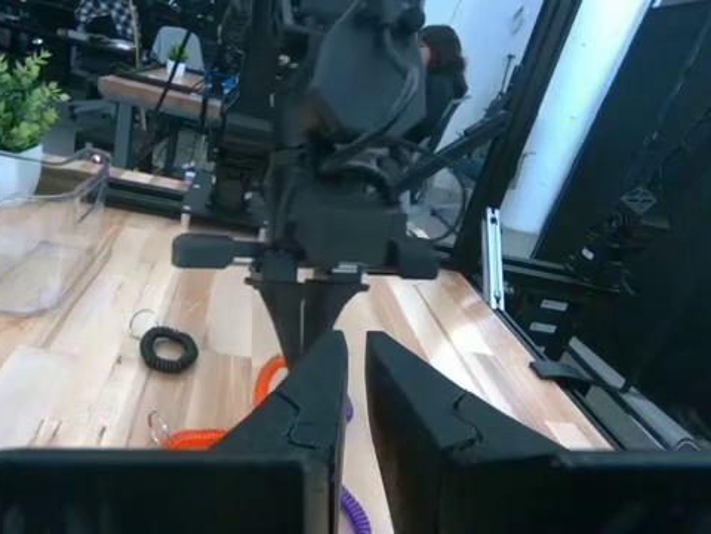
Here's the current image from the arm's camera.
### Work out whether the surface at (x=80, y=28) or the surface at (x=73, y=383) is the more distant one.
The surface at (x=80, y=28)

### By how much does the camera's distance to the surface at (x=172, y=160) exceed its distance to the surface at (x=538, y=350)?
~2095 millimeters

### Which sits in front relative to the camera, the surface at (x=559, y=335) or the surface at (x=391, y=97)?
The surface at (x=391, y=97)

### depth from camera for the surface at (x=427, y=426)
~67 millimeters

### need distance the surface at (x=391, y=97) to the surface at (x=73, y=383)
~279 millimeters

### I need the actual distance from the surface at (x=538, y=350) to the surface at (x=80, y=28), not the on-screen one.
~3938 millimeters

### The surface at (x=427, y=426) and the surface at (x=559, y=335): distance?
~819 millimeters

